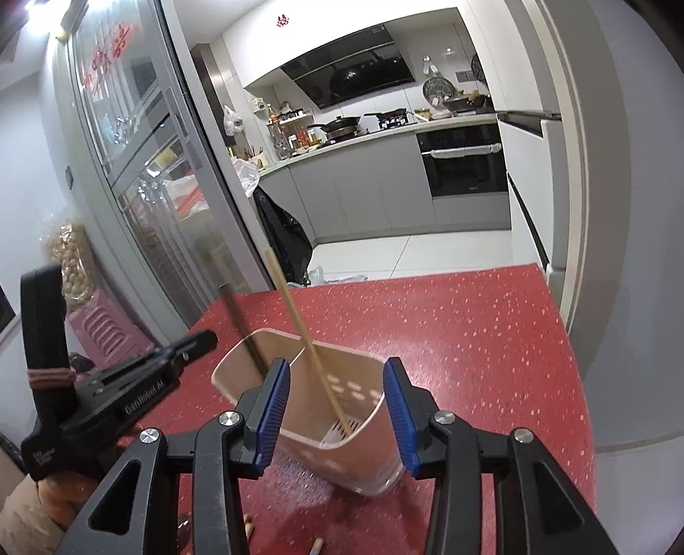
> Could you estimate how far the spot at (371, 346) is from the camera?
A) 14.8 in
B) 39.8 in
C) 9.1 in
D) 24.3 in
A
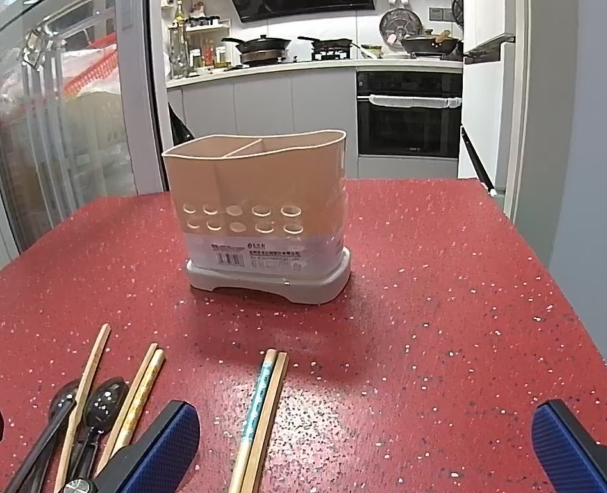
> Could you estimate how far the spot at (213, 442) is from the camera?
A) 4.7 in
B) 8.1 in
B
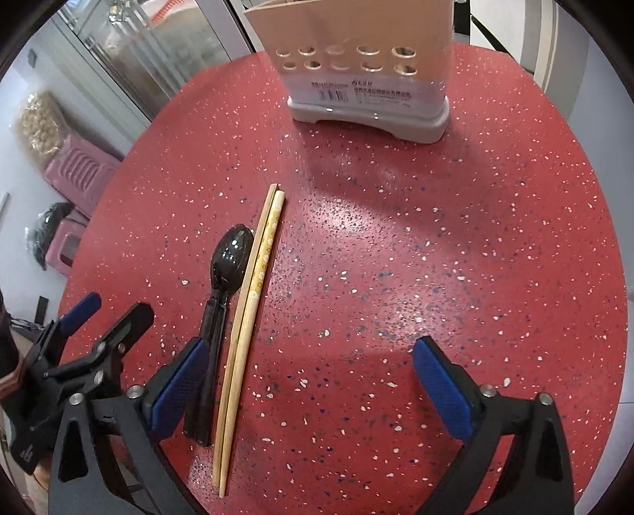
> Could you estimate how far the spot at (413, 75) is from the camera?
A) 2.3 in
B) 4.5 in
B
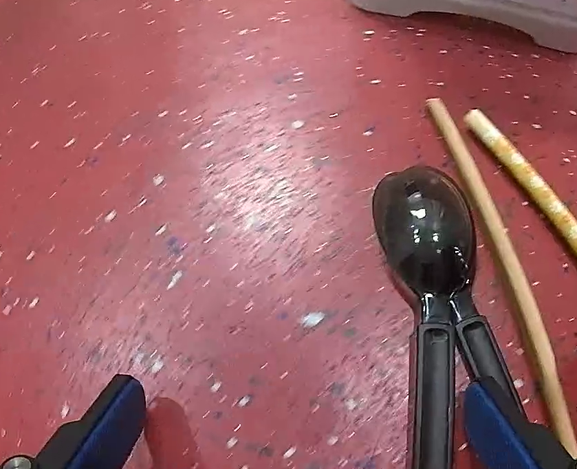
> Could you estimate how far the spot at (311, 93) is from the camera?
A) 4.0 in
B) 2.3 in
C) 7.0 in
C
